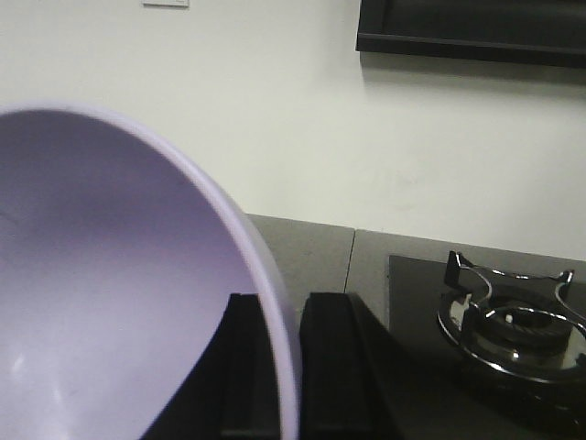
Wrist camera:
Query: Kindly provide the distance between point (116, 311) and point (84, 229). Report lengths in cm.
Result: approx 3.1 centimeters
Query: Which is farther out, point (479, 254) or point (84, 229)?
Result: Point (479, 254) is the more distant one.
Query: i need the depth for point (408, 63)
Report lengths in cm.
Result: 74.2 centimeters.
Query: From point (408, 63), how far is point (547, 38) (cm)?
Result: ~19.5 centimeters
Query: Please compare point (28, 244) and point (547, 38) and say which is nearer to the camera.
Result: Should be point (28, 244).
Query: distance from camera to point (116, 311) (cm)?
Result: Close to 16.1 centimeters.
